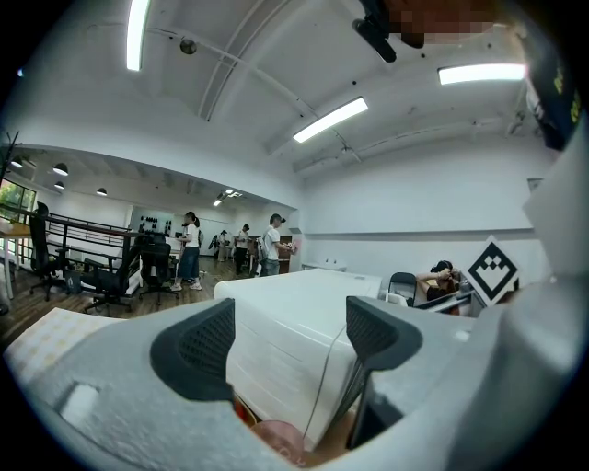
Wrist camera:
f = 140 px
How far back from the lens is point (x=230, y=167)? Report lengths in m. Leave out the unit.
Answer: 2.48
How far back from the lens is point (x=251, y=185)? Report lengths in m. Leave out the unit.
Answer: 2.80
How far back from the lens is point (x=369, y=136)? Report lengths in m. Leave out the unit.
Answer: 2.09
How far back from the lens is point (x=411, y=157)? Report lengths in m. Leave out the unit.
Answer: 1.89
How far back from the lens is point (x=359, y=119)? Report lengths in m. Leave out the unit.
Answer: 1.86
